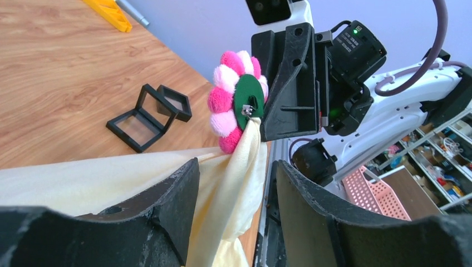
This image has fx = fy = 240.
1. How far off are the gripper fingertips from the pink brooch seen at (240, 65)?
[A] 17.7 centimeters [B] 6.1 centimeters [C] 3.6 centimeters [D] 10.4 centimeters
[B]
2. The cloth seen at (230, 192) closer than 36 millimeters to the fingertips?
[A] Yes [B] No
[A]
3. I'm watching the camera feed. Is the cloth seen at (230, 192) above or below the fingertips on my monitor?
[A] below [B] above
[A]
